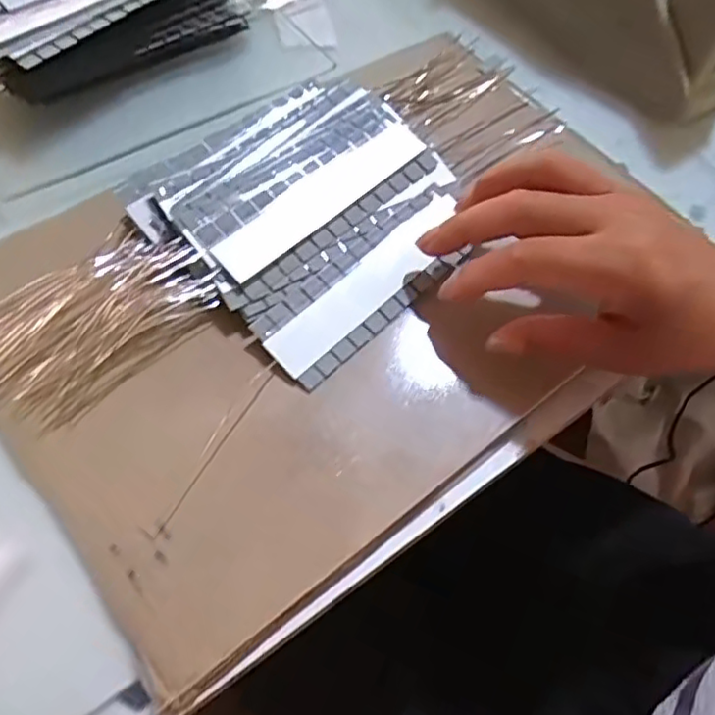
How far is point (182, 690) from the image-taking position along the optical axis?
0.751ft

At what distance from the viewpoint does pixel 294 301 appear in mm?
298

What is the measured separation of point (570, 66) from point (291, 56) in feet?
0.579

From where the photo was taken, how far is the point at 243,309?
0.292 metres

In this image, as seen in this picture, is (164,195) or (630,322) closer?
(630,322)

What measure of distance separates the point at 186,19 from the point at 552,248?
0.837ft

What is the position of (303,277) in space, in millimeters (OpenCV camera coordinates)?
(-25, -38, 303)

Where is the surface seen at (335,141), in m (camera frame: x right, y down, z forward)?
(-0.011, -0.111, 0.331)

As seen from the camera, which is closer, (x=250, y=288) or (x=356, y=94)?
(x=250, y=288)

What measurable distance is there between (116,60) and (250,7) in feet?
0.300

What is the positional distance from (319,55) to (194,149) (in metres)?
0.120

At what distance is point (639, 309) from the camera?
253mm

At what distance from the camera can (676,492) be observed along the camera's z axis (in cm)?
89.8

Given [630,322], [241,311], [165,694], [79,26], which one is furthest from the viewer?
[79,26]

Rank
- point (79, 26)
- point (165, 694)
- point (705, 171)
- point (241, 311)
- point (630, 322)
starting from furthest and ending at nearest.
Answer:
point (705, 171) → point (79, 26) → point (241, 311) → point (630, 322) → point (165, 694)

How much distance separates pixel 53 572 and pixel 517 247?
0.222 metres

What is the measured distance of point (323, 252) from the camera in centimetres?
30.8

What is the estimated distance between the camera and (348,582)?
0.258 m

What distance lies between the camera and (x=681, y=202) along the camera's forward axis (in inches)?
14.27

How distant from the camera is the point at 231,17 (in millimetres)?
381

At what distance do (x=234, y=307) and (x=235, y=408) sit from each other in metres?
0.046

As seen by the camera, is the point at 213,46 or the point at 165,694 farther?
the point at 213,46

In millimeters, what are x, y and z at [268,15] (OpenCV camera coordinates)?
(-56, -215, 405)
